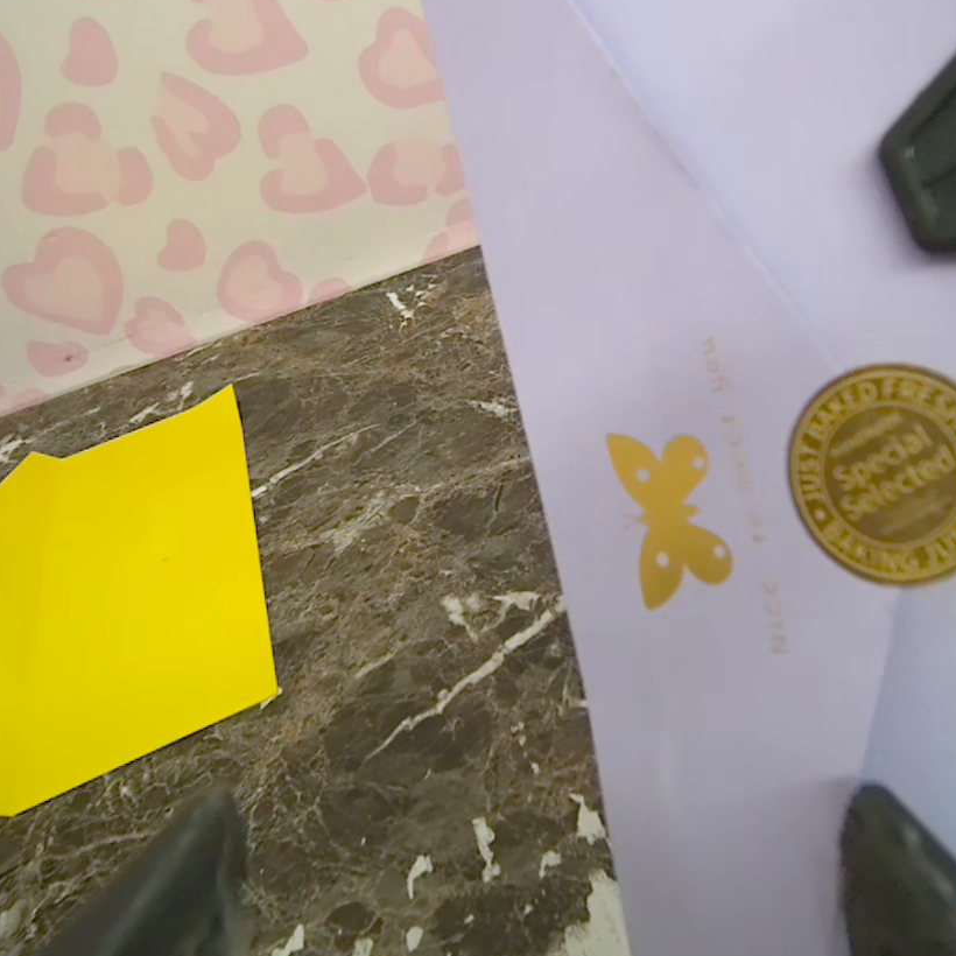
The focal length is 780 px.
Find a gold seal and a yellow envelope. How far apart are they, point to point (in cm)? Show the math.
Gold seal: pixel (895, 447), depth ≈ 8.9 cm
Yellow envelope: pixel (86, 602), depth ≈ 38.8 cm
Gap across the image ≈ 27.8 cm
Depth gap = 38.8 - 8.9 = 29.9 cm
Distance = sqrt(gap across the image^2 + depth gap^2) = sqrt(27.8^2 + 29.9^2) = 40.8 cm
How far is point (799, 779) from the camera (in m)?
0.097
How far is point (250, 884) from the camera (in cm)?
28.2
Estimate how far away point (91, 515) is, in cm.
43.0
